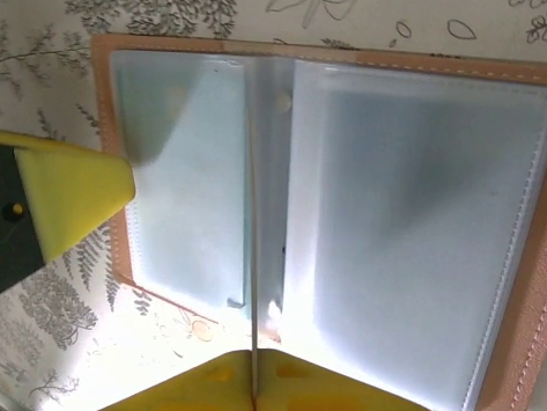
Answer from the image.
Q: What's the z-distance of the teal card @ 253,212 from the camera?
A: 13.6 centimetres
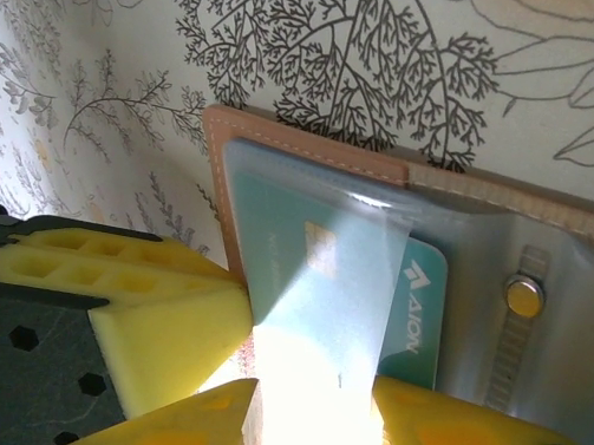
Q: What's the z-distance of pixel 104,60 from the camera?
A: 15.0 centimetres
